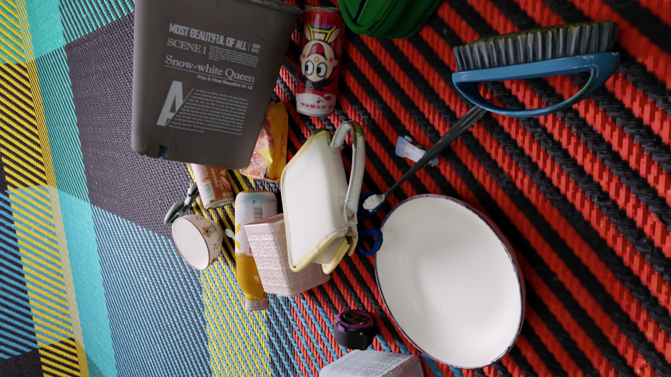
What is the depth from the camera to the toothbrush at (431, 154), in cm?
51.3
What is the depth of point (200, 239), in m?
0.923
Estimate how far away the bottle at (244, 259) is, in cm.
77.4
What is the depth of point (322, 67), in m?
0.589
